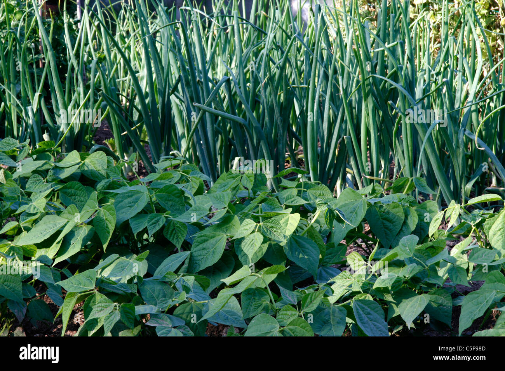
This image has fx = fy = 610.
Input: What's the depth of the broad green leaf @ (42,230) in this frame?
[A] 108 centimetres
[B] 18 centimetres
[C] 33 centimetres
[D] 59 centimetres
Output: A
